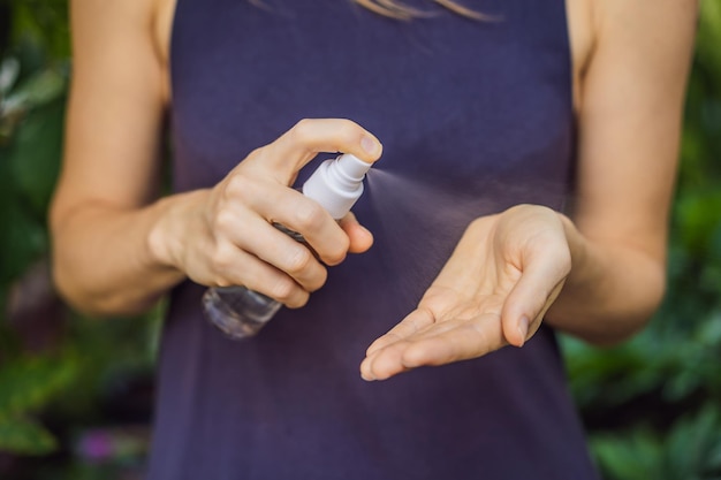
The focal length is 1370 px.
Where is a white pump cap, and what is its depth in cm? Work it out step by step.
Pixel: (338, 184)
Opposite edges: (319, 203), (362, 160)
Apparent size = √((362 − 319)² + (203 − 160)²) = 61 px
Physical size ≈ 3.5 cm
Distance from the camera = focal length × physical size / apparent size = 1370 × 3.5 / 61 = 78.6 cm
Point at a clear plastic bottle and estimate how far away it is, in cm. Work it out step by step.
Pixel: (263, 307)
Opposite edges: (221, 328), (357, 158)
Apparent size = √((357 − 221)² + (328 − 158)²) = 218 px
Physical size ≈ 14.8 cm
Distance from the camera = focal length × physical size / apparent size = 1370 × 14.8 / 218 = 93.0 cm
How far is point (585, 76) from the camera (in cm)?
99.7
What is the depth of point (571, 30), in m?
0.971
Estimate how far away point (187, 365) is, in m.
1.000
